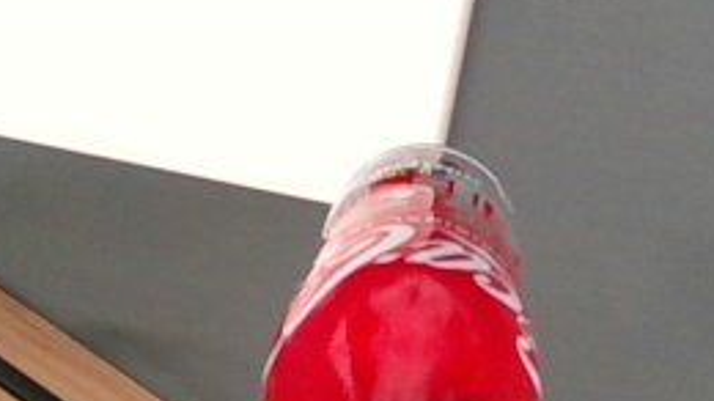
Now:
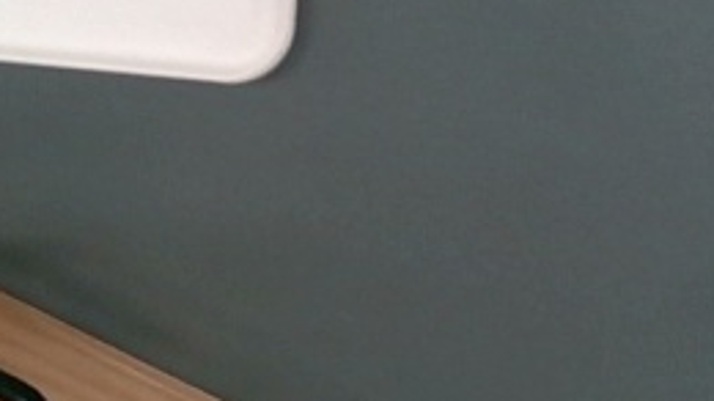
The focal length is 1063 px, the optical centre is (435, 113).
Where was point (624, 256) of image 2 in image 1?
out of view
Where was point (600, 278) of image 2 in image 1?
out of view
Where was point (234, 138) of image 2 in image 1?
hidden
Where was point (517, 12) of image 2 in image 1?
[643, 174]
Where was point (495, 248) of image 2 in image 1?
[599, 393]
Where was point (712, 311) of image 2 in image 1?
out of view
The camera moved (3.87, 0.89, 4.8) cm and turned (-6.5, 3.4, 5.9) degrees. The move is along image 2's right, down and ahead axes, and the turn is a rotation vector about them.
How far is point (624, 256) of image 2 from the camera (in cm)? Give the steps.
Same point in image 1: out of view, so can't triangulate
Estimated depth ≈ 60.9 cm
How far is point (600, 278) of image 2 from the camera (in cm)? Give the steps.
Same point in image 1: out of view, so can't triangulate
Estimated depth ≈ 61.2 cm
